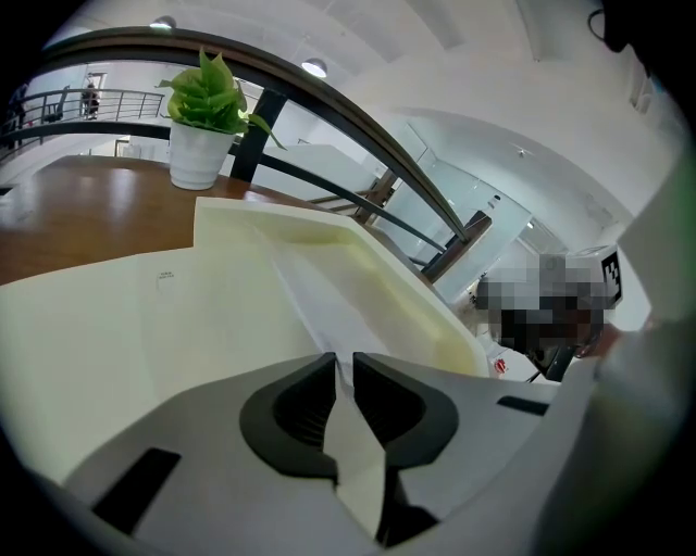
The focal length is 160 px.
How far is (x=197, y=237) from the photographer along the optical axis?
124mm

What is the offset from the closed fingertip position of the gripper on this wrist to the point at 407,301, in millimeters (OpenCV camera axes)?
(74, -20, 103)

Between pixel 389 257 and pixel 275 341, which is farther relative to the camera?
pixel 389 257

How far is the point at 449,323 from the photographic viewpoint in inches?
7.45

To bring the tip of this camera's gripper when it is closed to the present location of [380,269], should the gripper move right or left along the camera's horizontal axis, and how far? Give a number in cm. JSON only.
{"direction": "right", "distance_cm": 3.9}

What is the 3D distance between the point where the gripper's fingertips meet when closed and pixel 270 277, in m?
0.11

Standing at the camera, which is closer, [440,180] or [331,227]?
[331,227]

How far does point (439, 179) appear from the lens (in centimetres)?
322.7

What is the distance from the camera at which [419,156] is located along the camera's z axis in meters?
3.08

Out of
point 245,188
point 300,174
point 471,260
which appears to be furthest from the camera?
point 471,260

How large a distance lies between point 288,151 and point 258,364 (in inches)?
75.41

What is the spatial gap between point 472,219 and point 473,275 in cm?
215.2

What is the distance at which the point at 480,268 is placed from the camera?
2690 millimetres

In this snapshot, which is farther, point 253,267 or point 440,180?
point 440,180

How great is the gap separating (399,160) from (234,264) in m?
0.57

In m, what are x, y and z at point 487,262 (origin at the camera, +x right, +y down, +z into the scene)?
(2.718, -0.277, 2.590)

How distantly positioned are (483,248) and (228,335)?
3769mm

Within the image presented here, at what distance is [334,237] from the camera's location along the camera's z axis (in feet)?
0.76

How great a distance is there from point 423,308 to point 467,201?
13.024ft

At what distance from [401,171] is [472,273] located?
3.26 metres

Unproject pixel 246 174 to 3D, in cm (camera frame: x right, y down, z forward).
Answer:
(-25.3, -26.0, 33.9)

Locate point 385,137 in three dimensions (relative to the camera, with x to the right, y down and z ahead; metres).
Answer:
(0.114, -0.408, 0.389)

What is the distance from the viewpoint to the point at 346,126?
33.8 cm

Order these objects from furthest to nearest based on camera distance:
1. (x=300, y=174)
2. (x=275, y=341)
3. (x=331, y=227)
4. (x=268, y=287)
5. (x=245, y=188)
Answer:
1. (x=300, y=174)
2. (x=245, y=188)
3. (x=331, y=227)
4. (x=268, y=287)
5. (x=275, y=341)

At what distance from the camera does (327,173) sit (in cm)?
178.4

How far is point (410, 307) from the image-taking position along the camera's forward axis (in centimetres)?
21.1
